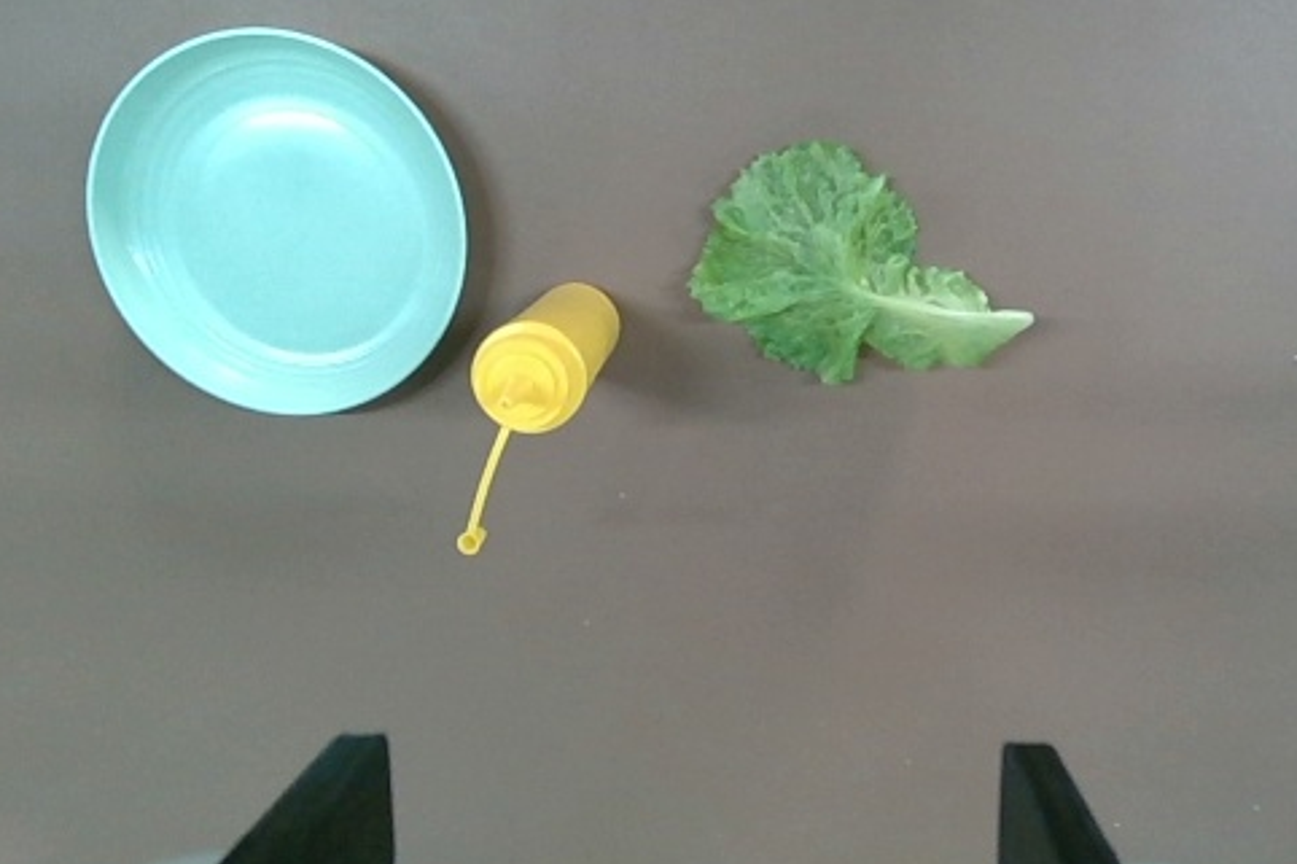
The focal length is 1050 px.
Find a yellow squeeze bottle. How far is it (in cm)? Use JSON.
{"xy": [536, 367], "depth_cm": 42.1}
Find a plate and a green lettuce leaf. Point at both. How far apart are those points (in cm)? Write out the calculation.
Plate: pixel (273, 200), depth: about 55.2 cm
Green lettuce leaf: pixel (805, 262), depth: about 54.2 cm
Difference in the image plane: about 28.6 cm
Depth difference = 55.2 - 54.2 = 1.0 cm
Straight-line distance = sqrt(difference in the image plane^2 + depth difference^2) = sqrt(28.6^2 + 1.0^2) = 28.6 cm
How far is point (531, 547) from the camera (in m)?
0.60
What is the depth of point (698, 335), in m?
0.57
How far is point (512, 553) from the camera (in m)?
0.60
